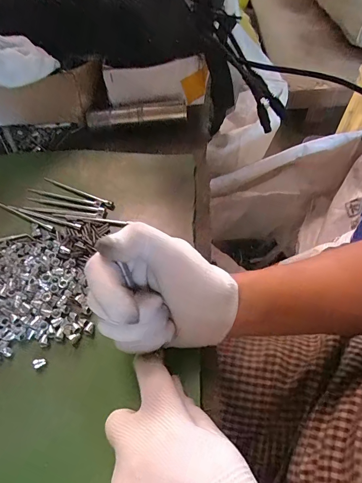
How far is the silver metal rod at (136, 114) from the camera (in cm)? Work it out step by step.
Edge pixels: (86, 119), (186, 108)
Physical size: about 12.2 cm
Size in pixels = sqrt((186 - 86)^2 + (119 - 108)^2) = 101 px
Focal length: about 330 px
Distance = focal length * physical size / size in pixels = 330 * 12.2 / 101 = 39.9 cm
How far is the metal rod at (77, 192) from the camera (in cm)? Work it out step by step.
Edge pixels: (47, 178), (114, 207)
Physical size: about 8.0 cm
Size in pixels = sqrt((114 - 47)^2 + (207 - 178)^2) = 73 px
Distance = focal length * physical size / size in pixels = 330 * 8.0 / 73 = 36.2 cm
